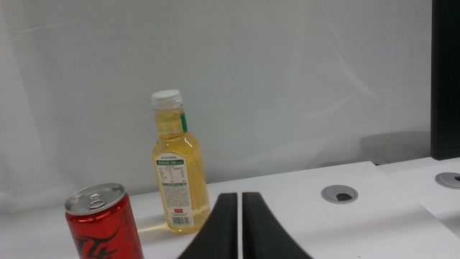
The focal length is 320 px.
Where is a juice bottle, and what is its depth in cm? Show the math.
Pixel: (177, 165)
Endpoints: (166, 91), (189, 232)
Size in the image = √((189 - 166)² + (232 - 91)²) = 143 px
Actual size ≈ 20.6 cm
Depth = focal length × actual size / size in the image = 320 × 20.6 / 143 = 46.1 cm
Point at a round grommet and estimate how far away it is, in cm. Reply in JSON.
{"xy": [338, 193], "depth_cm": 52.4}
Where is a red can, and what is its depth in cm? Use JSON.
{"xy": [104, 223], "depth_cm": 30.9}
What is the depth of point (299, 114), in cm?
61.7
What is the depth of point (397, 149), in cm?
67.6
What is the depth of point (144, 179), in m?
0.62
